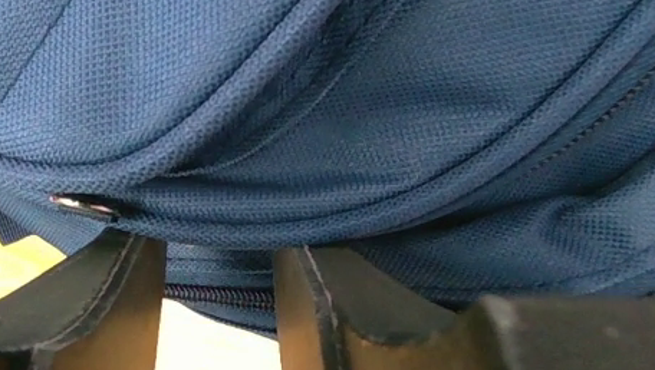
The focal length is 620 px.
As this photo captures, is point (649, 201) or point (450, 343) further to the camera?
point (649, 201)

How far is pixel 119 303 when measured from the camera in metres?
0.080

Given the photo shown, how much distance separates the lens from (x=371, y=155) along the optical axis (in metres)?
0.109

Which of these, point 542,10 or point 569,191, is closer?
point 542,10

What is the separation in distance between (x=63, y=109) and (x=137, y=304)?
3.3cm

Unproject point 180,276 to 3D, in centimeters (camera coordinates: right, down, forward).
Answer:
(-3.2, 2.0, 13.0)

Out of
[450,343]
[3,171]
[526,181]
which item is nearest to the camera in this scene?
[450,343]

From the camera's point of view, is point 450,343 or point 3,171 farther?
point 3,171

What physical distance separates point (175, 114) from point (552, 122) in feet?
0.203

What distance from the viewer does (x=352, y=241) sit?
121mm

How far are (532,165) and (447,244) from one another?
0.072ft

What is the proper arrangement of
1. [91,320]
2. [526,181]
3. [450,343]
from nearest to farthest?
1. [450,343]
2. [91,320]
3. [526,181]

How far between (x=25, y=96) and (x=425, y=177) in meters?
0.068

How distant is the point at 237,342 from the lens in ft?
0.794

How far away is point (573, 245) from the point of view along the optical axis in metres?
0.133

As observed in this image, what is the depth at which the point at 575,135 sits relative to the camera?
0.122 m

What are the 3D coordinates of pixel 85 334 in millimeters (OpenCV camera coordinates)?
(-27, 17, 67)

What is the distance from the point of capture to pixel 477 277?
5.19 inches

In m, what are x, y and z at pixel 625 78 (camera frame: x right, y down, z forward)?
(0.051, -0.019, 0.115)

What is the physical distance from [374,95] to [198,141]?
1.27 inches

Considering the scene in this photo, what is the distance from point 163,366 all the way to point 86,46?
18.9 centimetres

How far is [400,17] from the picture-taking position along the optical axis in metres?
0.101

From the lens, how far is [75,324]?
0.070 meters
